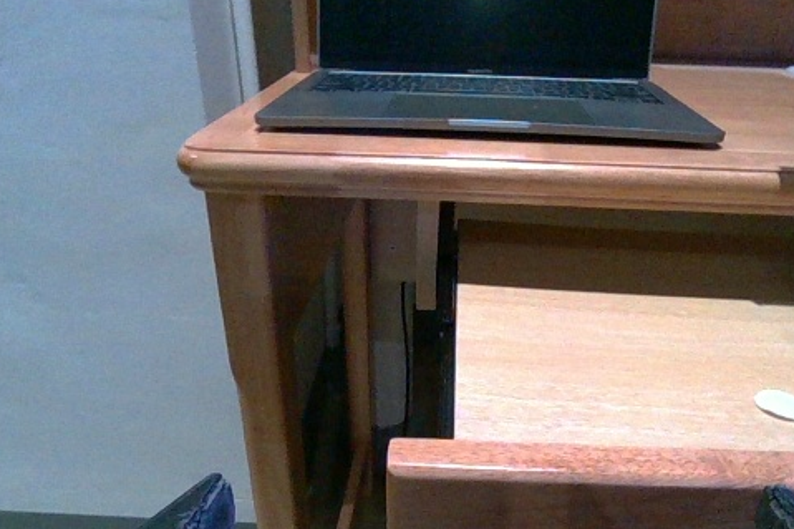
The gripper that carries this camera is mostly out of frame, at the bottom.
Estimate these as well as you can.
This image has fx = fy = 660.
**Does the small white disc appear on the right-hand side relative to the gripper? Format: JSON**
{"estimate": true}

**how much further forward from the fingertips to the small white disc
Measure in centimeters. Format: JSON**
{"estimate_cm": 18.8}

